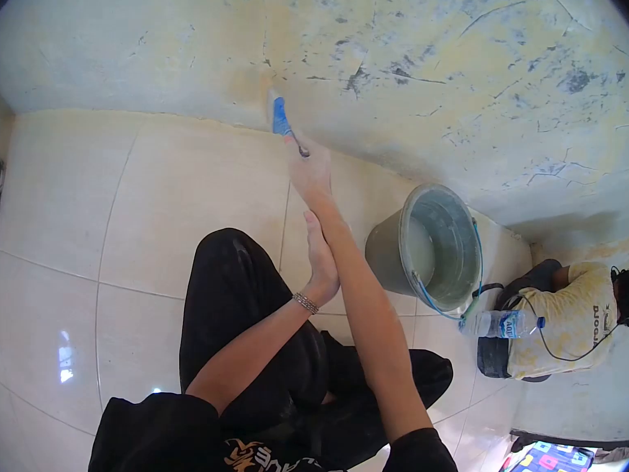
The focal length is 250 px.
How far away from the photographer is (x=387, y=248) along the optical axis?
58.4 centimetres

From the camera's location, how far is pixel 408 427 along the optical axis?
19.4cm

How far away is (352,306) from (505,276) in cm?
95.8

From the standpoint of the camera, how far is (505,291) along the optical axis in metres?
0.822

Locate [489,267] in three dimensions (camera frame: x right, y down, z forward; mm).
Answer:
(719, 125, 845)

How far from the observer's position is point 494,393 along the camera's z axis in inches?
28.89

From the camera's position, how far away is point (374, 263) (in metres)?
0.595

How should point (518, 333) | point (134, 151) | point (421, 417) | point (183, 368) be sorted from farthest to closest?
point (518, 333) > point (134, 151) > point (183, 368) > point (421, 417)

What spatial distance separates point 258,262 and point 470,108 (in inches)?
19.92

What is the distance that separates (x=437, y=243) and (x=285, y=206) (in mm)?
410

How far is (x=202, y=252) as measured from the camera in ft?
1.095

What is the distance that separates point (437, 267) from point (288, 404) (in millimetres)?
495

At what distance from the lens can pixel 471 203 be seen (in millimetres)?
809

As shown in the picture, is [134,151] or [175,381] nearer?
[175,381]

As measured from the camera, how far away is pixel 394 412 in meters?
0.211

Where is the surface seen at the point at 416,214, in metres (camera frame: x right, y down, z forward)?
(0.277, -0.060, 0.642)

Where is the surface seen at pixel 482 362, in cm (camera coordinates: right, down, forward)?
(63.5, 46.4, 69.5)

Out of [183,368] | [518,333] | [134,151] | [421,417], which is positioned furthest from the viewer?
[518,333]

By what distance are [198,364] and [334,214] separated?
298mm

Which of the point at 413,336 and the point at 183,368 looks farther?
the point at 413,336

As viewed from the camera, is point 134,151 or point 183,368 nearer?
point 183,368

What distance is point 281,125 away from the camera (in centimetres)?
38.1

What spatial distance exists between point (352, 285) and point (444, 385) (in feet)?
1.258
